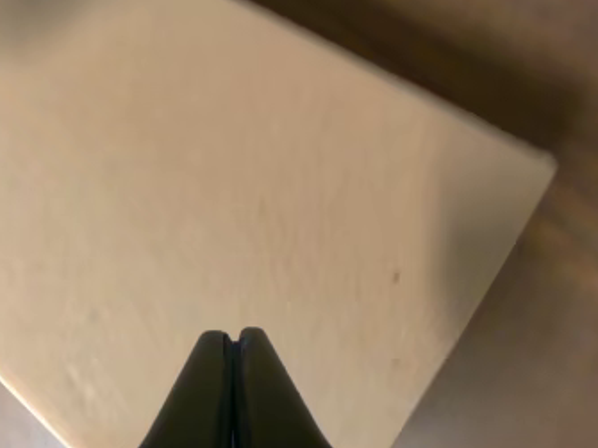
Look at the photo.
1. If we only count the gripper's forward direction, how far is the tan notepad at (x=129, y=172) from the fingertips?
9.4cm
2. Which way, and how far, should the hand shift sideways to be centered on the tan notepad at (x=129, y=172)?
left by 3.1cm
